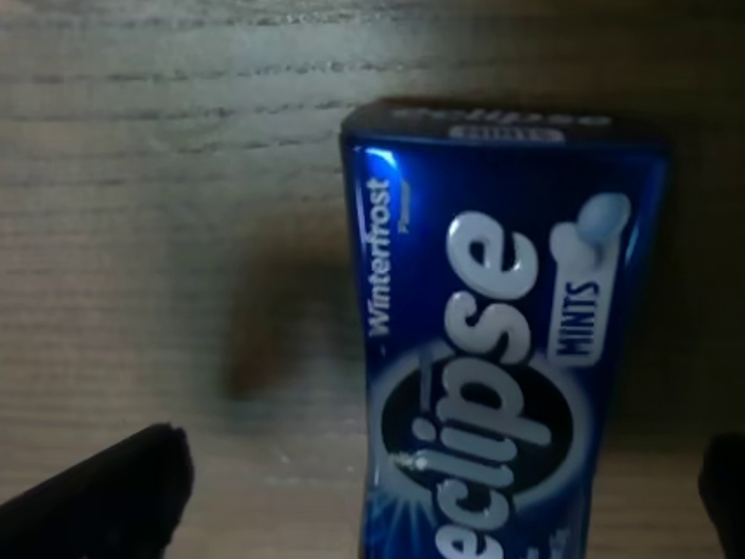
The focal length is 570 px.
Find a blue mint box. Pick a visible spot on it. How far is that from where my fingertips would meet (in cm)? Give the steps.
Where the fingertips would meet: at (453, 430), depth: about 9.9 cm
Blue mint box: at (497, 337), depth: about 7.1 cm
Ahead = object depth - fingertip depth = 7.1 - 9.9 = -2.8 cm
Right of the fingertips: about 0.5 cm
Down from the fingertips: about -2.0 cm
Total distance = sqrt(ahead^2 + right^2 + down^2) = sqrt((-2.8)^2 + 0.5^2 + (-2.0)^2) = 3.5 cm
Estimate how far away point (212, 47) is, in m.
0.08
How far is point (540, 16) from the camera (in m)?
0.08
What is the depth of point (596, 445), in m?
0.08
